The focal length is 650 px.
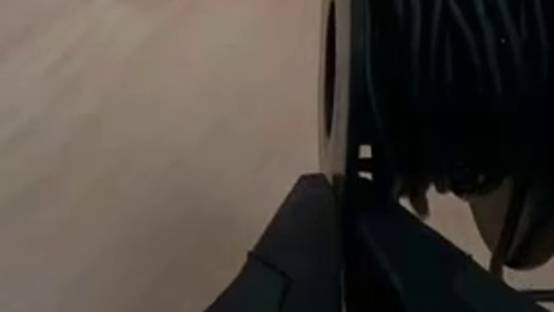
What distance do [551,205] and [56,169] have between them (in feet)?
0.358

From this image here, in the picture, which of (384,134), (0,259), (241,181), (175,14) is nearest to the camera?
(384,134)

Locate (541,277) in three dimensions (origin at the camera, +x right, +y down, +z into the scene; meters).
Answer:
(0.078, 0.036, 0.194)

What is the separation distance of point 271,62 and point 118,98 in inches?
2.01

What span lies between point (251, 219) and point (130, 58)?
2.22 inches

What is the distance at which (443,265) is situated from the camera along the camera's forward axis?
0.074m

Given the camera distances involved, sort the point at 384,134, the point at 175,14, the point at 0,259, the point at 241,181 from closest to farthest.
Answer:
the point at 384,134, the point at 0,259, the point at 241,181, the point at 175,14

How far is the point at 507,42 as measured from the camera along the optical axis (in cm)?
10.0

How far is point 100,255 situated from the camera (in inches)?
5.82

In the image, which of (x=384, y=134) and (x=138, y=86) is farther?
(x=138, y=86)

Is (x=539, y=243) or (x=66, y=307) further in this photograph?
(x=66, y=307)

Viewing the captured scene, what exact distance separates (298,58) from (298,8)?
23mm

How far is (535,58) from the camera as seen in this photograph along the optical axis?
101 millimetres

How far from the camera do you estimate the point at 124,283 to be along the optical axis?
0.482ft

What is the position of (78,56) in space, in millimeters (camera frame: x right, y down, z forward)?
(-54, -27, 173)

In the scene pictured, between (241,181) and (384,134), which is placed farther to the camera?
(241,181)

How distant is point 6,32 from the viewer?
0.168m

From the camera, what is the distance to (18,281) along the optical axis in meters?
0.139

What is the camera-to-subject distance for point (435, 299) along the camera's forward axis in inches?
2.64

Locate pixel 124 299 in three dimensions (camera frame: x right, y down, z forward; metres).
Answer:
(-0.034, 0.031, 0.145)

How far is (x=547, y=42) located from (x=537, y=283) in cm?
11.2

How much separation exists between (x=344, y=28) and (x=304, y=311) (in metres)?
0.051

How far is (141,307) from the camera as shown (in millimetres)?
146
